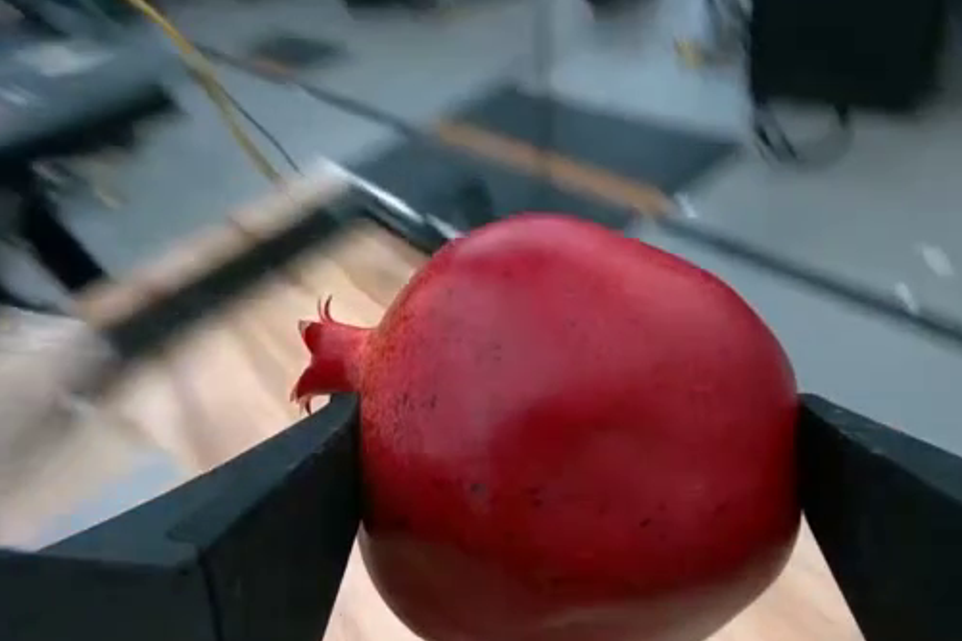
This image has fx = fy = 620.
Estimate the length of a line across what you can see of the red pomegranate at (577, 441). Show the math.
Actual size ~ 7.0 cm
Opposite edges: (365, 532), (784, 354)
Apparent size = sqrt((784 - 365)**2 + (532 - 354)**2) = 455 px
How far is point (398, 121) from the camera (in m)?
3.07
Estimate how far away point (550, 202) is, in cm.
219.9
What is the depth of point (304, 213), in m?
0.69
